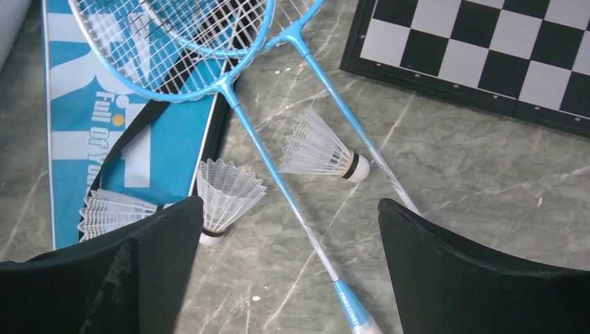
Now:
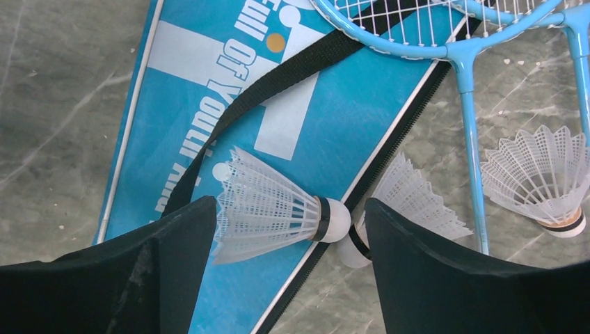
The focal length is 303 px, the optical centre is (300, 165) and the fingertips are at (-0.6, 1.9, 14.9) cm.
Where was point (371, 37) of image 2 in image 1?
[168, 95]
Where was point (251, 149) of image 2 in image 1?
[123, 188]
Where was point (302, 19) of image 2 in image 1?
[130, 100]
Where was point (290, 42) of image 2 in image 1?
[127, 116]
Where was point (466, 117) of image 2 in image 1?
[243, 123]
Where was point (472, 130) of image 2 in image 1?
[250, 130]
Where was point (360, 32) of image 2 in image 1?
[161, 95]
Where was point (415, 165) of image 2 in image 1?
[238, 164]
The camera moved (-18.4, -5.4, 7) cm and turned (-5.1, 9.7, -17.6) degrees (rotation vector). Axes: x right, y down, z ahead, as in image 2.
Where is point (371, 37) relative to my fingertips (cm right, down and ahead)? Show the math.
Match in image 1: (168, 95)
Lens distortion: small
With the camera's turn undone = (168, 95) rotated by (5.1, -9.7, 17.6) degrees = (133, 8)
Parallax in x = 133 - 371 = -238 px
Pixels from centre = 133 - 300 = -167 px
Depth = (focal length · move right - pixels from centre · move ahead) / parallax = (303 · (-18.4) - (-167) · 7) / (-238) = (-5575.2 - (-1169)) / (-238) = -4406.2 / (-238) = 18.5 cm
Right of the camera = (x - centre x) · depth / focal length = (371 - 300) · 18.5 / 303 = 4.3 cm
Down from the camera = (y - centre y) · depth / focal length = (37 - 165) · 18.5 / 303 = -7.8 cm
Offset = (right, down, depth) - fingertips = (4.3, -7.8, 18.5) - (-0.6, 1.9, 14.9) = (4.9, -9.7, 3.6) cm
Between the fingers? no
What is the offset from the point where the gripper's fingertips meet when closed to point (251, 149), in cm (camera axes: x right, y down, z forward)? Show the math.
Match in image 1: (123, 188)
Lens distortion: small
With the camera's turn undone = (123, 188) rotated by (5.1, -9.7, 17.6) degrees = (51, 92)
Parallax in x = 51 - 251 = -200 px
Pixels from centre = 51 - 300 = -249 px
Depth = (focal length · move right - pixels from centre · move ahead) / parallax = (303 · (-18.4) - (-249) · 7) / (-200) = (-5575.2 - (-1743)) / (-200) = -3832.2 / (-200) = 19.2 cm
Right of the camera = (x - centre x) · depth / focal length = (251 - 300) · 19.2 / 303 = -3.1 cm
Down from the camera = (y - centre y) · depth / focal length = (149 - 165) · 19.2 / 303 = -1.0 cm
Offset = (right, down, depth) - fingertips = (-3.1, -1.0, 19.2) - (-0.6, 1.9, 14.9) = (-2.5, -2.9, 4.3) cm
Between the fingers? no
